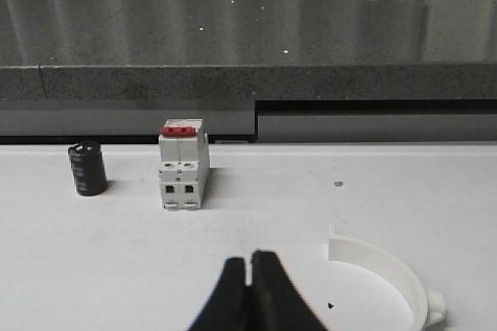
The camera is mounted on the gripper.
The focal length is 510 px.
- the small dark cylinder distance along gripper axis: 35.2 cm
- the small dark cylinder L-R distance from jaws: Left: 15.6 cm
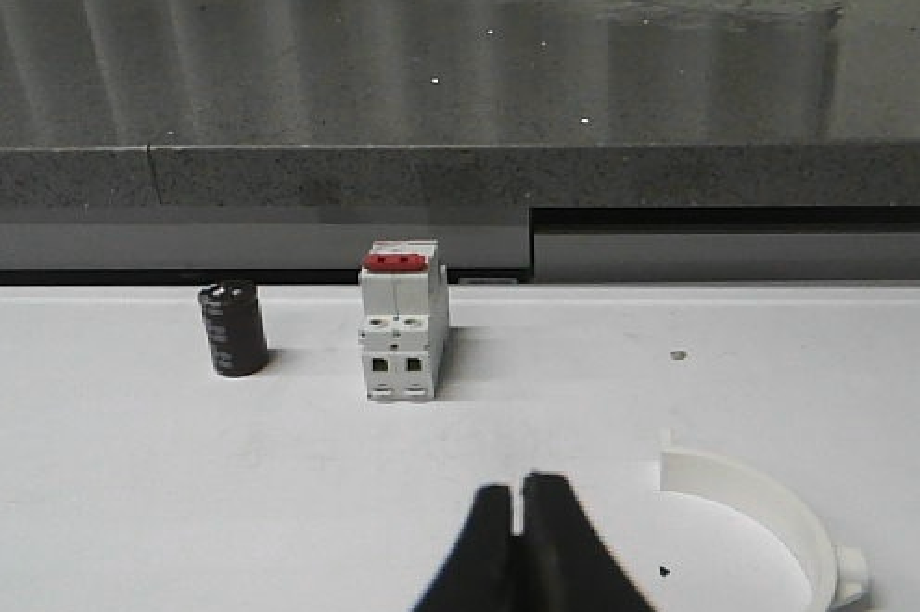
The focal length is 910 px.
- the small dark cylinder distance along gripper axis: 35.3 cm
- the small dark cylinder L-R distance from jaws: Left: 15.5 cm
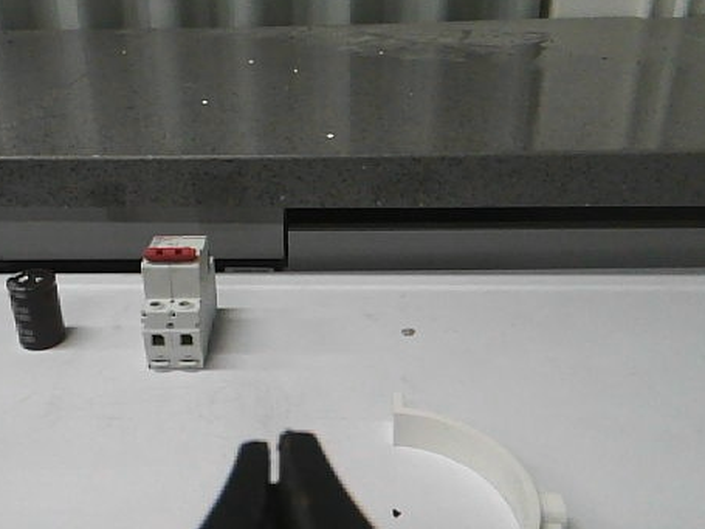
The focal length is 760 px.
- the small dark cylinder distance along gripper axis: 35.2 cm
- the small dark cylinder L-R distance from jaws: Left: 15.5 cm
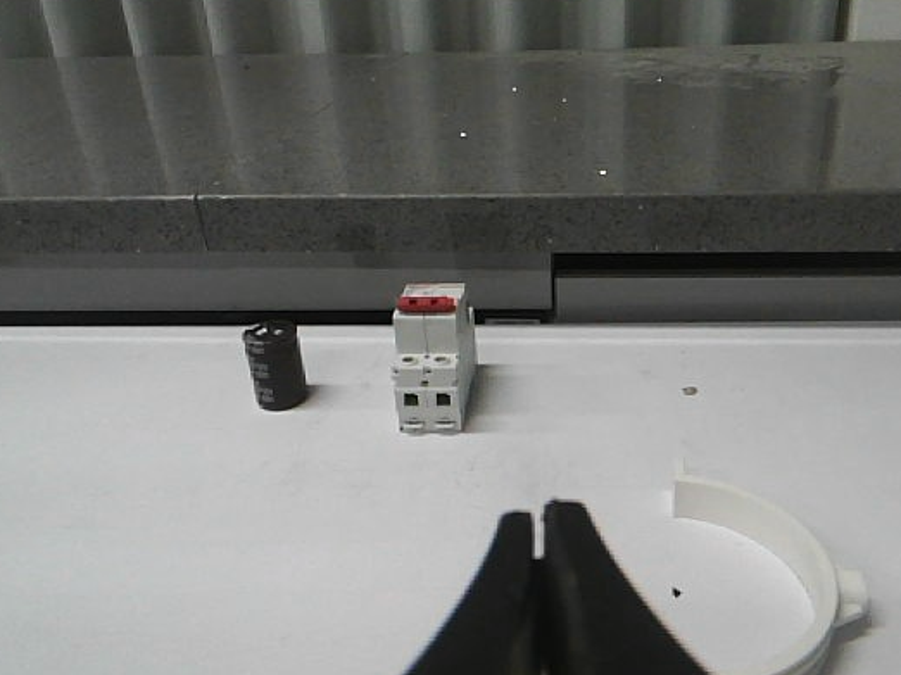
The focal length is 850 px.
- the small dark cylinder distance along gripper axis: 35.3 cm
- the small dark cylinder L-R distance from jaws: Left: 15.4 cm
